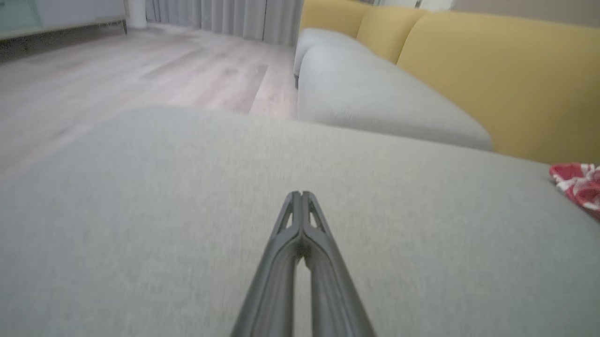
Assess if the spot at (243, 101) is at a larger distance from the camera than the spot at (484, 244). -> Yes.
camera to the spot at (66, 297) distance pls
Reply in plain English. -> The spot at (66, 297) is at a depth of 13.9 centimeters.
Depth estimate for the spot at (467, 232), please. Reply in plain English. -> The camera sees the spot at (467, 232) at a depth of 24.0 centimeters.
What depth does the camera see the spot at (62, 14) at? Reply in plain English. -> The spot at (62, 14) is at a depth of 149.6 centimeters.
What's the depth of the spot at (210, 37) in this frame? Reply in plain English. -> The range from the camera to the spot at (210, 37) is 280.8 centimeters.
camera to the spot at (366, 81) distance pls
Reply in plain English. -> Measured from the camera, the spot at (366, 81) is 77.9 centimeters away.
